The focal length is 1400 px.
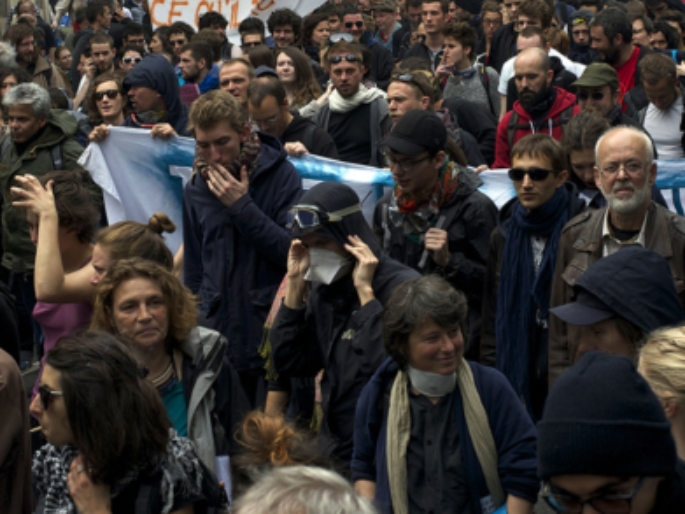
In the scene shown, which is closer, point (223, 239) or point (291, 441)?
point (291, 441)

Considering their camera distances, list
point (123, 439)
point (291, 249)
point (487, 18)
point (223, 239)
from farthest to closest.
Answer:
point (487, 18)
point (223, 239)
point (291, 249)
point (123, 439)

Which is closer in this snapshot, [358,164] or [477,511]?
[477,511]

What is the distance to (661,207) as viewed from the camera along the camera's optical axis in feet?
16.0

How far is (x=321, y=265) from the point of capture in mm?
4682

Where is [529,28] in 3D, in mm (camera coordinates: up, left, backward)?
(1554, -1280, -9477)

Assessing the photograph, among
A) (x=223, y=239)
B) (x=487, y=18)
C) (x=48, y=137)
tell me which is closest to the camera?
(x=223, y=239)

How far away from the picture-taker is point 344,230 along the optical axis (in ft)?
15.4

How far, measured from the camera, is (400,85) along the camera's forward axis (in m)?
7.29

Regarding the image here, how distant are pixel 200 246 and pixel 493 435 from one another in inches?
91.9

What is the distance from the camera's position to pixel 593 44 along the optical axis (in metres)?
9.37

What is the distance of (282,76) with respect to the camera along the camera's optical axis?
8760 millimetres

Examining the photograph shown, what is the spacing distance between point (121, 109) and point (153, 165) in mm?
548

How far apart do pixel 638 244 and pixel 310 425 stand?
130 centimetres

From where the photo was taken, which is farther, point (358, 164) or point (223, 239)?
point (358, 164)

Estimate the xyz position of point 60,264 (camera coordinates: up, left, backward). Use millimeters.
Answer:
(-25, 1046, -5232)

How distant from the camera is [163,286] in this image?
13.9 feet

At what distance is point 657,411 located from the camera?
7.79 ft

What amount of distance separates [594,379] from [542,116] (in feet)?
17.1

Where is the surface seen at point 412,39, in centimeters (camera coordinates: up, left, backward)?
(201, -65, -1290)

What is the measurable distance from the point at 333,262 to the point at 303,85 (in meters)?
4.20

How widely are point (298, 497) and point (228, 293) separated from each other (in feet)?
10.4

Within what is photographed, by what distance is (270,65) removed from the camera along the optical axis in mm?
9661
